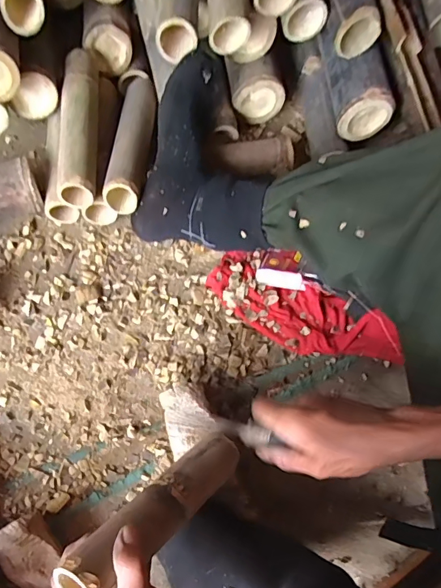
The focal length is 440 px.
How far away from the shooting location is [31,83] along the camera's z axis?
2.256 feet

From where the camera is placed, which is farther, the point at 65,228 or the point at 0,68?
the point at 65,228

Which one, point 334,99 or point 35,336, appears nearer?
point 35,336

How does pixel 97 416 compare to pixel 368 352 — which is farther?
pixel 368 352

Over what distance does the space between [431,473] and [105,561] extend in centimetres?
33.5

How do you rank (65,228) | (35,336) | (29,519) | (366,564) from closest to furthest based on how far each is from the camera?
(29,519) → (366,564) → (35,336) → (65,228)

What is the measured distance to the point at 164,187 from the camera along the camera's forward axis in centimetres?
66.6

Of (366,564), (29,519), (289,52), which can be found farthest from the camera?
(289,52)

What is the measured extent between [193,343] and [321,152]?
34.9 centimetres

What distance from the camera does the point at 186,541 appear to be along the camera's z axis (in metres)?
0.44

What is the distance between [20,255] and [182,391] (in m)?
0.34

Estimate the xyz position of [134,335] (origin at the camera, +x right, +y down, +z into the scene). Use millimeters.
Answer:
(-128, 66, 640)

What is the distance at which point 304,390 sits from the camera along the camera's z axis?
2.044ft

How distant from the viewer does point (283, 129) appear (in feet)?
2.72

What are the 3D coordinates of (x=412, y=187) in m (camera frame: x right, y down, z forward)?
(0.187, -0.094, 0.523)

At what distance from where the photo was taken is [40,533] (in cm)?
44.6

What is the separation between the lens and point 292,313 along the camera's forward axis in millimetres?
678

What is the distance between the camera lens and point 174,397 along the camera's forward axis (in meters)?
0.54

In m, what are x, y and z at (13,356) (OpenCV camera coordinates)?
(-0.300, 0.092, 0.595)

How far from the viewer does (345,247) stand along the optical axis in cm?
54.7

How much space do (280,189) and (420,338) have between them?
9.46 inches

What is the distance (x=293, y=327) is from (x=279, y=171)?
24.7 centimetres

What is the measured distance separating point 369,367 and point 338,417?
222 millimetres
